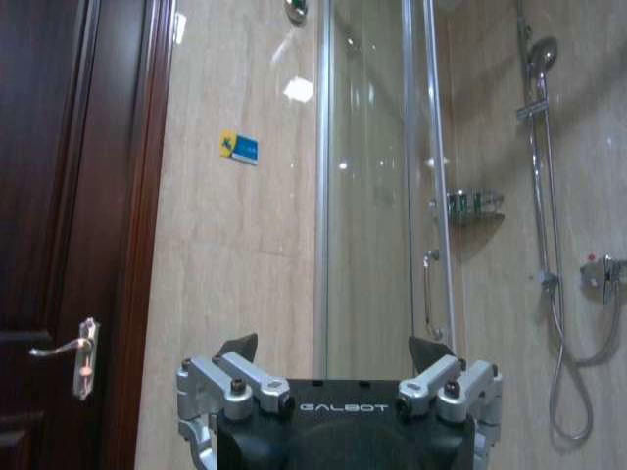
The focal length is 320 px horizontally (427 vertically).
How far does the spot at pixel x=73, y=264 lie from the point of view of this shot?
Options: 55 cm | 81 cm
81 cm
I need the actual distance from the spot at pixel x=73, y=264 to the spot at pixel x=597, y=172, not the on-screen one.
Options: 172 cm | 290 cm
172 cm
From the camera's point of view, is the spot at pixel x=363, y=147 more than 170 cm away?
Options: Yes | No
No
